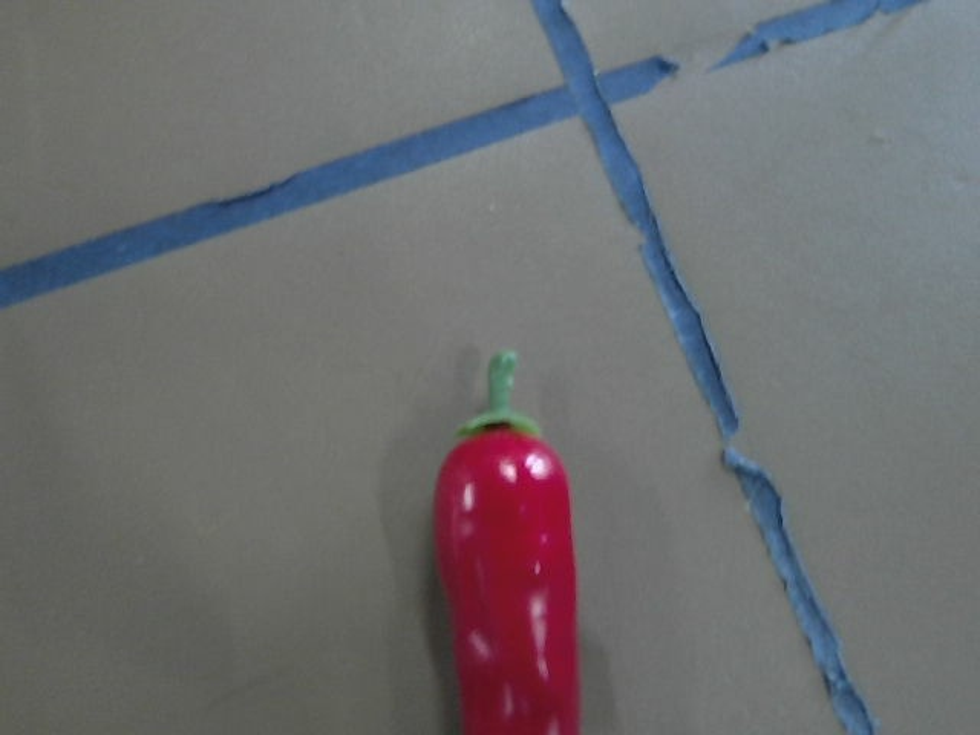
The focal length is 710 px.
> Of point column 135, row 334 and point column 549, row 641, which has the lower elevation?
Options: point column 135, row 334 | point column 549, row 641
point column 135, row 334
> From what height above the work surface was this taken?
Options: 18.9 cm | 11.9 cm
18.9 cm
